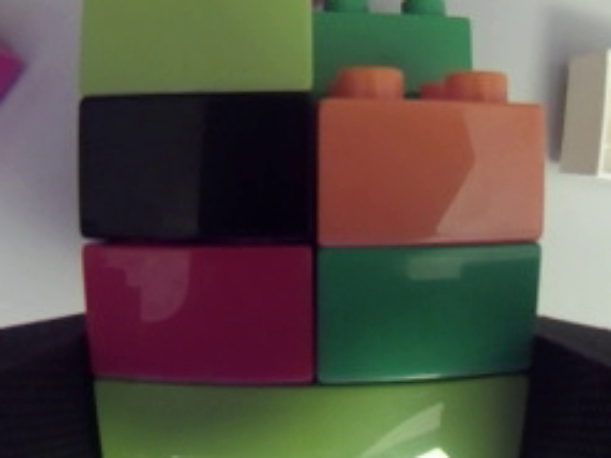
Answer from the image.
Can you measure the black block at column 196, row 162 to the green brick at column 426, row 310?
~3.9 cm
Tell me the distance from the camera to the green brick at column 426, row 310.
~7.8 cm
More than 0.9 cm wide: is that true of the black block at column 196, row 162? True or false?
true
